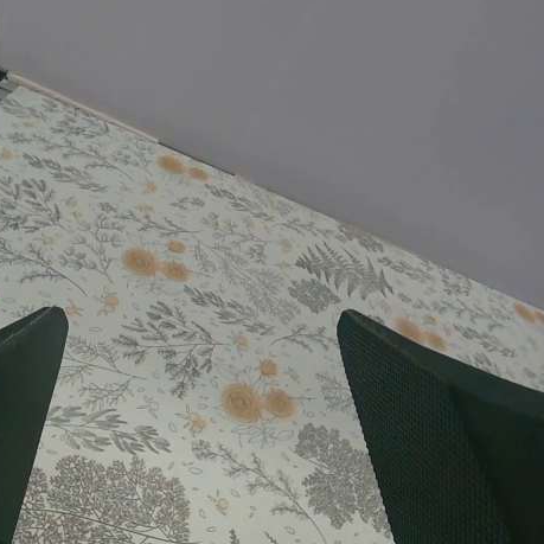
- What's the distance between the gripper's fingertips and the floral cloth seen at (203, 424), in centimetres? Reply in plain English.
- Measured from the fingertips, the floral cloth seen at (203, 424) is 27.9 cm away.
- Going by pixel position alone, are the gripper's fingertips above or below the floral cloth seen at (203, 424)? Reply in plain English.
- In the camera image, the gripper's fingertips are above the floral cloth seen at (203, 424).
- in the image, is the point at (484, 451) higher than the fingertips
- No.
